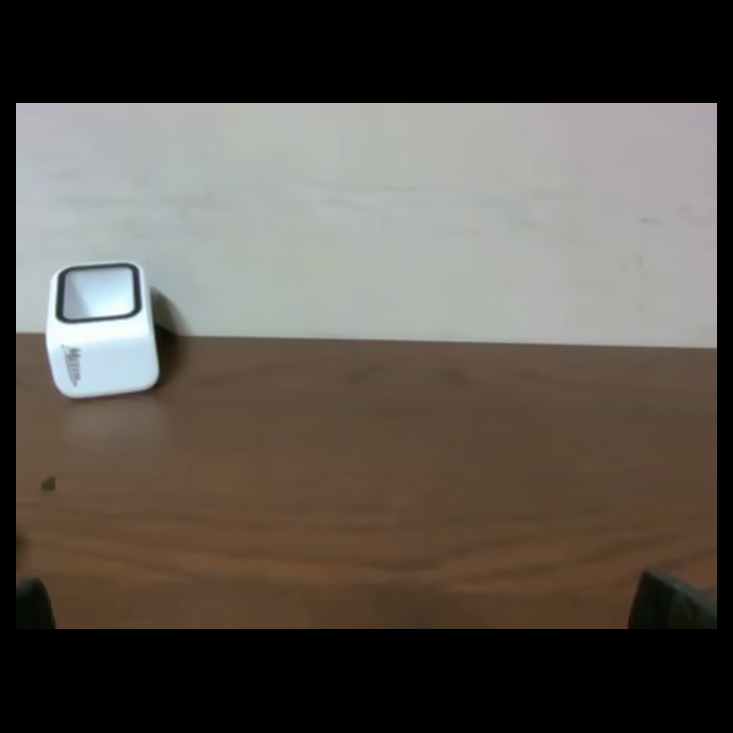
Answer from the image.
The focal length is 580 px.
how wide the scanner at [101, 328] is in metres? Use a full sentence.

To fit around the scanner at [101, 328], the fingers should spread 0.09 m.

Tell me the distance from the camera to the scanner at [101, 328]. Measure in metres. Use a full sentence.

In camera coordinates, the scanner at [101, 328] has a depth of 0.48 m.

